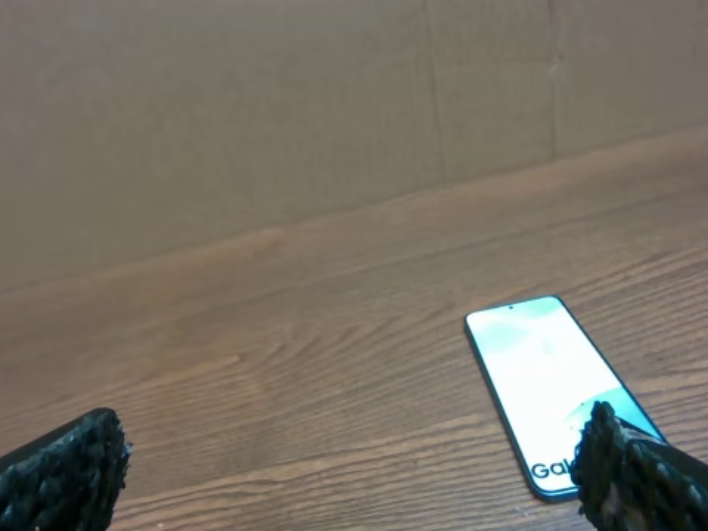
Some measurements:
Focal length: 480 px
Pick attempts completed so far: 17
What is the distance between the camera and the brown cardboard wall at pixel 328,102 (centimetres)? Roughly is fine. Spell it out. Fifty-seven centimetres.
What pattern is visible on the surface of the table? The table surface displays a wood grain pattern.
Pixel 278,444 or pixel 191,303: which one is nearer the camera? Pixel 278,444.
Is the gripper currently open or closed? The gripper is open, with its two fingers spread wide apart.
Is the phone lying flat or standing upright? The phone is lying flat.
The brown cardboard wall at pixel 328,102 to pixel 191,303, how far (centimetres)? Roughly is fine. Spell it out. Twenty-eight centimetres.
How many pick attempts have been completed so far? 17 pick attempts
